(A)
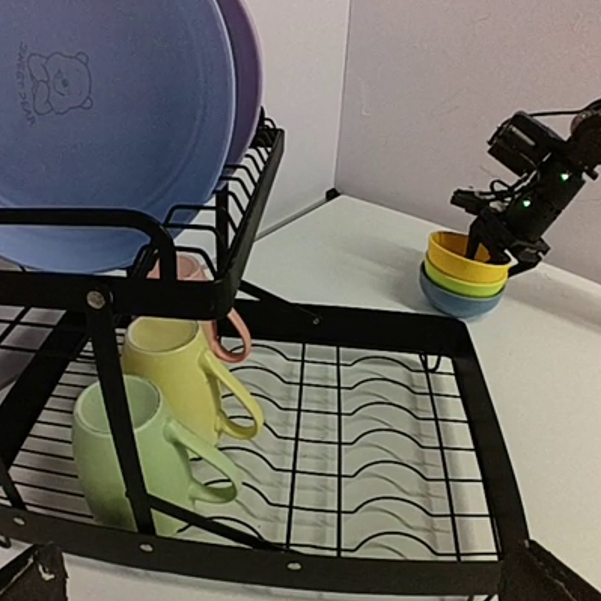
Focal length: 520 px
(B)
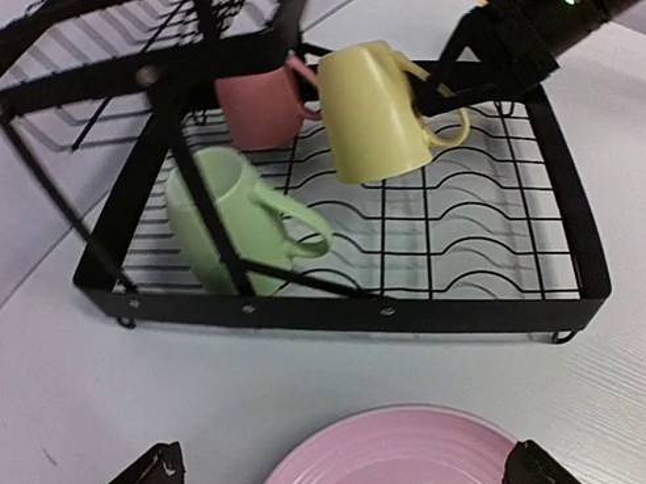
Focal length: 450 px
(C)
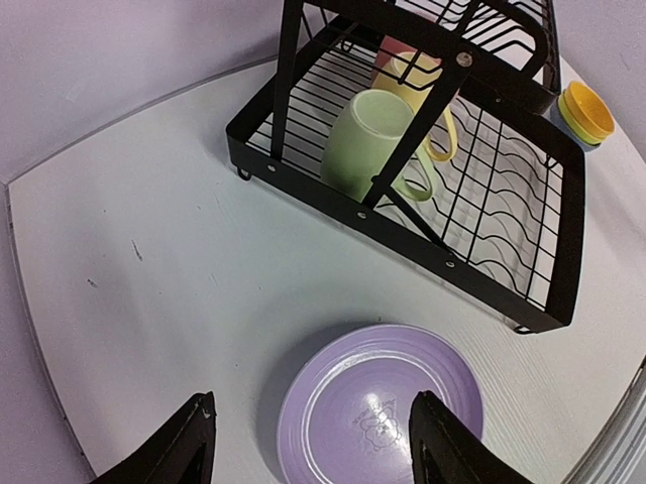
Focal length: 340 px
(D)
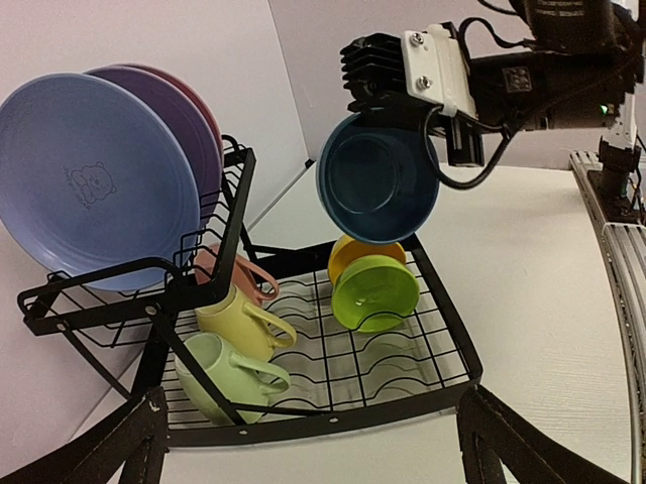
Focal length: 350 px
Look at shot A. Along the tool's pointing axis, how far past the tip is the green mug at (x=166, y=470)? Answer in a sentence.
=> Counting only the direction the gripper points, the green mug at (x=166, y=470) is ahead of the jaw tips by 18 cm.
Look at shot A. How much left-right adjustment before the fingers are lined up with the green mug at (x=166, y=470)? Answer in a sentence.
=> The arm's lateral step to align the jaws with the green mug at (x=166, y=470) is 7 cm left.
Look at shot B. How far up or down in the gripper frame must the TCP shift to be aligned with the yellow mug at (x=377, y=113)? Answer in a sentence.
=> According to the wrist camera, the yellow mug at (x=377, y=113) sits relative to the claw's center line at 4 cm up.
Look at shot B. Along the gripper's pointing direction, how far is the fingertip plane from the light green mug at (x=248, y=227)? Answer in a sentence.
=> The fingertips would come level with the light green mug at (x=248, y=227) after a forward move of 21 cm.
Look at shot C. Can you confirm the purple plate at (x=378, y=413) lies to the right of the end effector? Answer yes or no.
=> yes
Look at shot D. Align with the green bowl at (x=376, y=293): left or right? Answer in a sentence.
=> The side of the gripper that the green bowl at (x=376, y=293) is on is the right.
